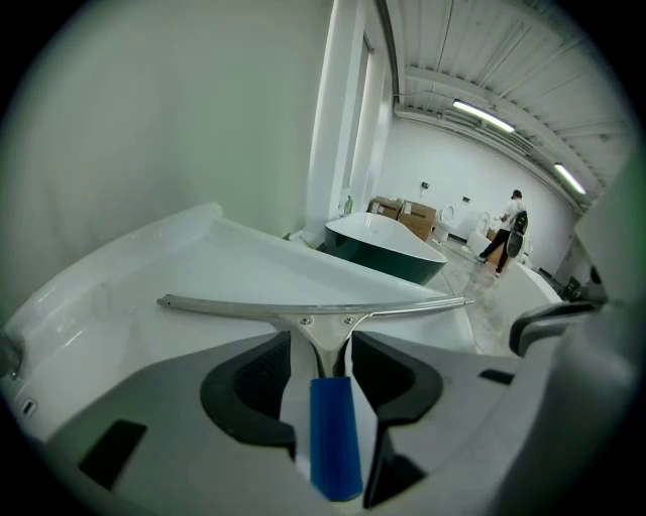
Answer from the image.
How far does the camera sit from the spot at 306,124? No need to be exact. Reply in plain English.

From where the picture was taken, the spot at 306,124 is about 74 centimetres away.

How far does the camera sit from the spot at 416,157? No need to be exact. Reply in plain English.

From where the picture was taken, the spot at 416,157 is about 303 centimetres away.

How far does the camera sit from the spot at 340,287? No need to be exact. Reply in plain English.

From where the picture was taken, the spot at 340,287 is about 20 centimetres away.

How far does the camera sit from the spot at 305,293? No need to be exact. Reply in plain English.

From where the picture was taken, the spot at 305,293 is about 19 centimetres away.

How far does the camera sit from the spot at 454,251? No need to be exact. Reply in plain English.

From where the picture was taken, the spot at 454,251 is about 270 centimetres away.

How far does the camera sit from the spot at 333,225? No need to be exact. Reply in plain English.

From where the picture was taken, the spot at 333,225 is about 104 centimetres away.

